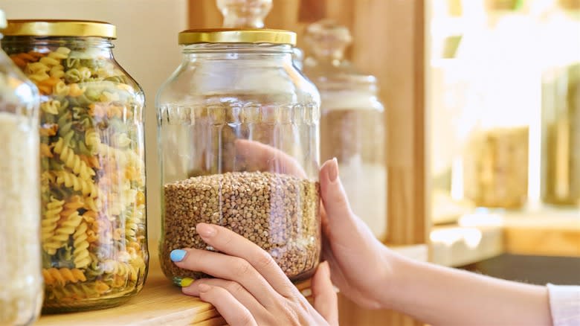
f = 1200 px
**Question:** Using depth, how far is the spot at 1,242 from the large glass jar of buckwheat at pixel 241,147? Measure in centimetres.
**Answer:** 28.8

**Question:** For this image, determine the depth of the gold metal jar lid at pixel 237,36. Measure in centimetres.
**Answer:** 99.6

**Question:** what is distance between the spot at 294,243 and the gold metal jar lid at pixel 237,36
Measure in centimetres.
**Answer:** 18.0

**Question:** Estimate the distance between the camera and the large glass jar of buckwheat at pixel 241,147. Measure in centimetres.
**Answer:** 102.6

